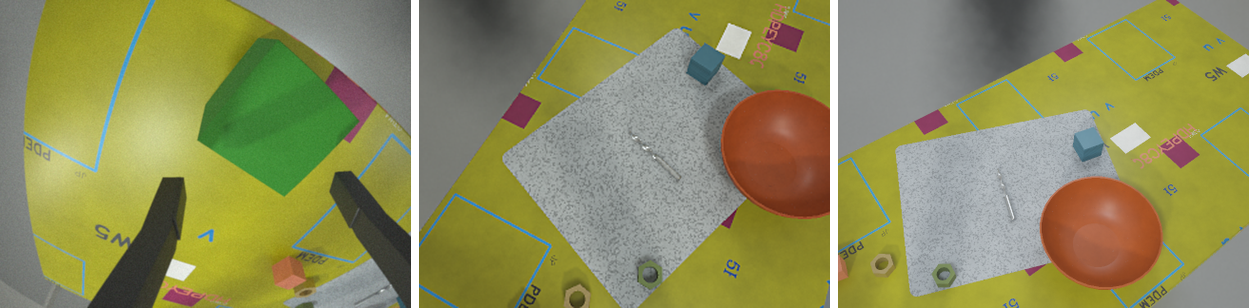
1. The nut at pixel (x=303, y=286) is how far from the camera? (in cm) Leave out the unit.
26
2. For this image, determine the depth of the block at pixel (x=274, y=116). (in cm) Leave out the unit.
10
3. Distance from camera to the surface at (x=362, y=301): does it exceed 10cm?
yes
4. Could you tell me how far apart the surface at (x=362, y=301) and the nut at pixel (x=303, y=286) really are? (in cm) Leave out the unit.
23
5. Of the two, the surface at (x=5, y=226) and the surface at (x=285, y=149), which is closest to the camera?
surface at (x=285, y=149)
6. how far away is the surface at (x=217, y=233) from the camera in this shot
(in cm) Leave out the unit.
23
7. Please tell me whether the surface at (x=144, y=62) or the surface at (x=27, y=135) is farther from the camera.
surface at (x=27, y=135)
